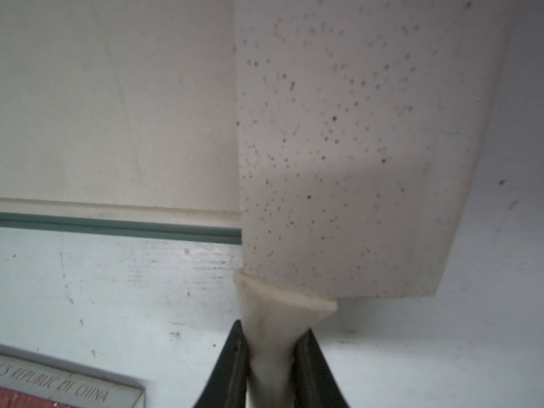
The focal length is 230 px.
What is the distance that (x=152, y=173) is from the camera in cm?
9.0

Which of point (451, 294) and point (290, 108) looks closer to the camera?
point (290, 108)

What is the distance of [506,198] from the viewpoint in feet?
0.278

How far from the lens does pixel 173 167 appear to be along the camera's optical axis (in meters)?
0.088

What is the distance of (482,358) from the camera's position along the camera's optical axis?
0.102 m

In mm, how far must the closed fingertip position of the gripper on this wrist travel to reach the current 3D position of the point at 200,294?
34

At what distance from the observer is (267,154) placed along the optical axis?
0.068 m

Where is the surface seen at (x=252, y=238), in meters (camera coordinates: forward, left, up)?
(0.074, 0.007, -0.010)

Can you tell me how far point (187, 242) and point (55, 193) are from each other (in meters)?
0.060

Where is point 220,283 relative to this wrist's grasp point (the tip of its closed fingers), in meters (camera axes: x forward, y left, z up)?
(0.008, 0.021, 0.017)

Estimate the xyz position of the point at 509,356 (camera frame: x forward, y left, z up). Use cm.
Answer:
(10.0, -10.1, -6.1)

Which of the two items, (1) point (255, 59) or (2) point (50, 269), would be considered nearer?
(1) point (255, 59)

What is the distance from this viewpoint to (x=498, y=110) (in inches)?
3.07

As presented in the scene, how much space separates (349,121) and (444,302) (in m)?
0.083

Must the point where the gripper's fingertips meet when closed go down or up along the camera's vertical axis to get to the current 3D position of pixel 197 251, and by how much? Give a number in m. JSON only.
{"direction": "up", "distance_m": 0.031}

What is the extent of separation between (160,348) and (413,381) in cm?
12.3

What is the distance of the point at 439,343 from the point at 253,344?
0.083 m

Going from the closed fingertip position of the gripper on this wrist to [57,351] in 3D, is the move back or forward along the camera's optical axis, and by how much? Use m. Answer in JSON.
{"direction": "forward", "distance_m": 0.027}

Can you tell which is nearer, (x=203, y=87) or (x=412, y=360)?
(x=203, y=87)

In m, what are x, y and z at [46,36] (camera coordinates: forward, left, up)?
(0.080, 0.082, 0.057)

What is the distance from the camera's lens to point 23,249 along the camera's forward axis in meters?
0.106

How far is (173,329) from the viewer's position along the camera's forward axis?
11.2cm

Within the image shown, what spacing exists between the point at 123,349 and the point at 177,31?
14.0 cm

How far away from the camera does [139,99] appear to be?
8.3 cm
